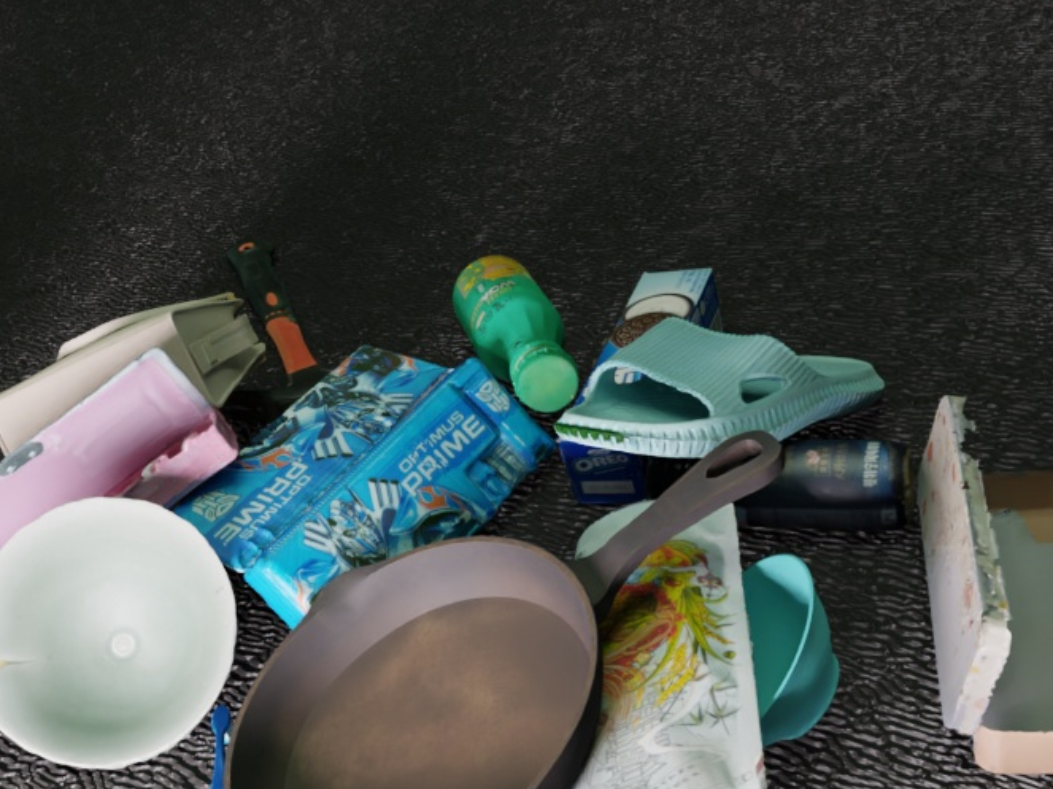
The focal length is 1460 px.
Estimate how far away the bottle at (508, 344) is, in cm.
109.4
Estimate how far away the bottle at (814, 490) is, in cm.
91.2
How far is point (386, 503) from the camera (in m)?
0.941
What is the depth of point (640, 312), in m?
1.009
